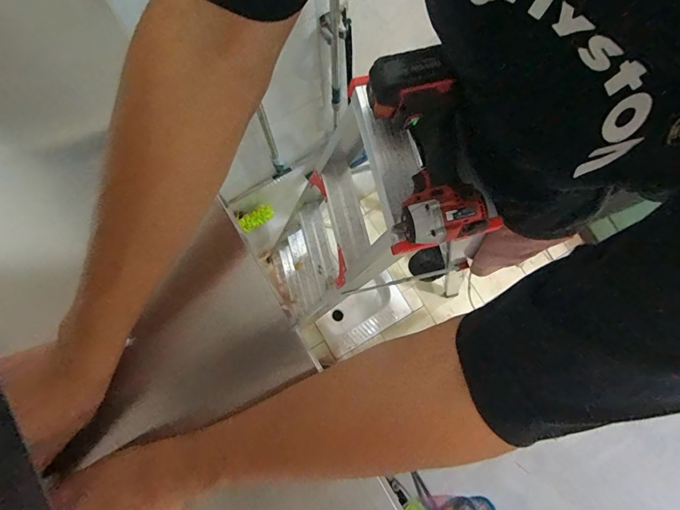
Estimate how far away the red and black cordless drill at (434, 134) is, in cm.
52.0
